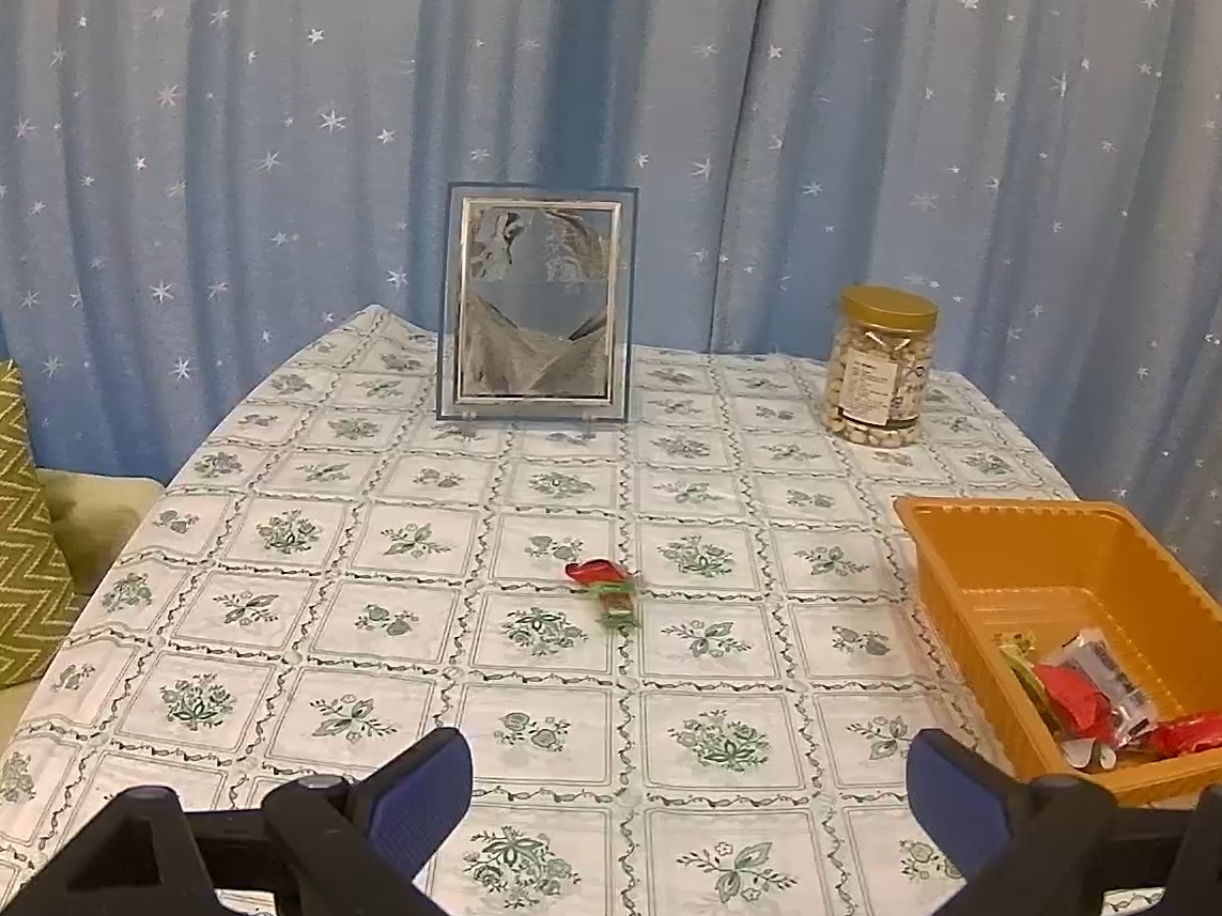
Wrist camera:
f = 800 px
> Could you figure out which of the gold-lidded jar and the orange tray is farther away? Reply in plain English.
I'd go with the gold-lidded jar.
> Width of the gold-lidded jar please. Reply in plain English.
About 0.095 meters across.
